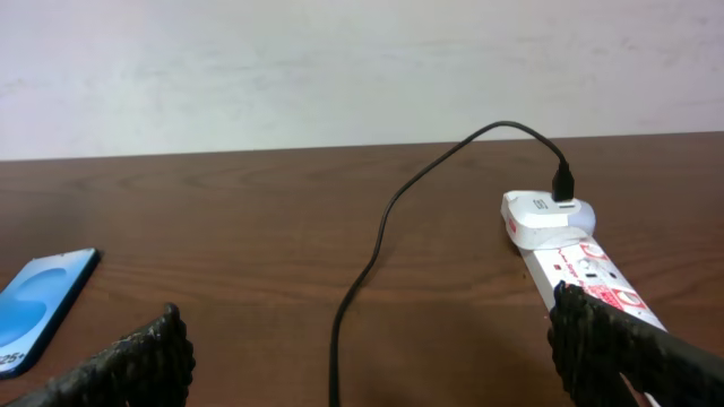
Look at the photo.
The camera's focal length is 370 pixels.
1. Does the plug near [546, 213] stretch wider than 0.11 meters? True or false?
false
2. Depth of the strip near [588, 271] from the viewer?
0.297 meters
